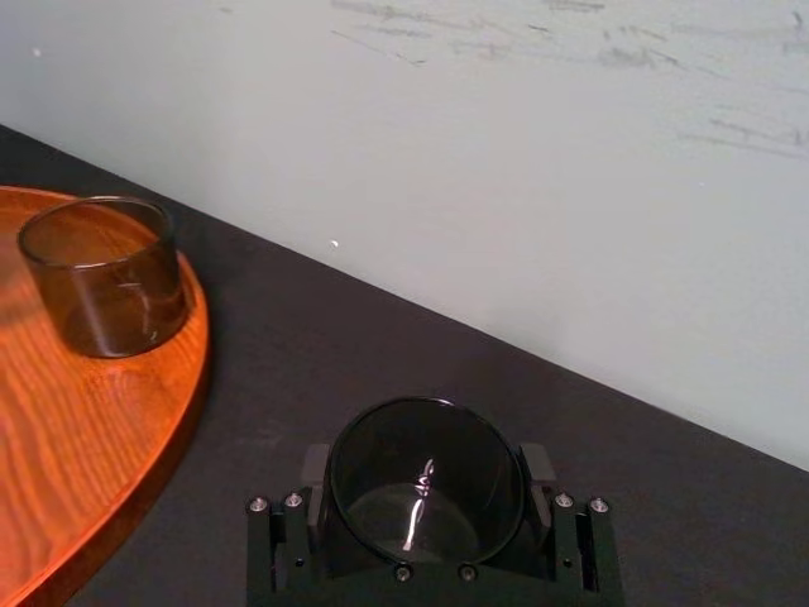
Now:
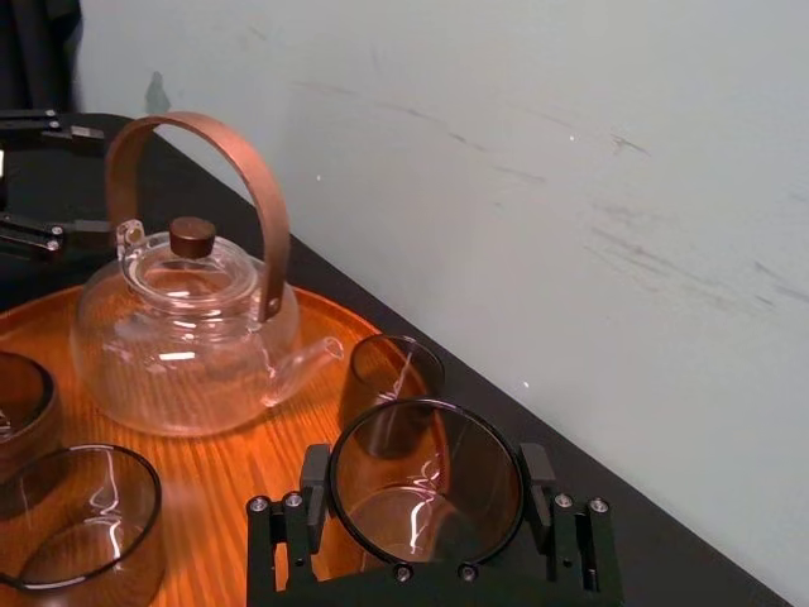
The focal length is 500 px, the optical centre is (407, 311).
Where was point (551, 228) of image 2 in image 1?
[283, 24]
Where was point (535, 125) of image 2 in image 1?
out of view
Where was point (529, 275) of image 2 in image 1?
[282, 101]
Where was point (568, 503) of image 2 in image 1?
on the gripper
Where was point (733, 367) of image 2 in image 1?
[519, 138]
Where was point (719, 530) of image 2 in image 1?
[558, 348]
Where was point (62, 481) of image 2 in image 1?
out of view
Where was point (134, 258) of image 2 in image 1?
out of view
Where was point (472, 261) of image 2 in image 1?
[222, 107]
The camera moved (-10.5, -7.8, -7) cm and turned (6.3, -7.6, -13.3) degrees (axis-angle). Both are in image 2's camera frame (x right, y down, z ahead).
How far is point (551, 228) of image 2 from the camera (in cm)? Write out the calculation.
Match in image 1: (283, 24)
Lens distortion: small
Without the rotation = (283, 24) rotated by (-6.3, 7.6, 13.3) degrees = (414, 85)
Parallax in y = 85 - 228 = -143 px
Pixels from centre = 85 - 311 = -226 px
Depth = (focal length × move down - pixels from centre × move ahead) / parallax = (500 × (-7.8) - (-226) × (-7)) / (-143) = (-3900 - 1582) / (-143) = -5482 / (-143) = 38.3 cm
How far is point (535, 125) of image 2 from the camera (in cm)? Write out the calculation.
Match in image 1: out of view, so can't triangulate
Estimated depth ≈ 36.2 cm
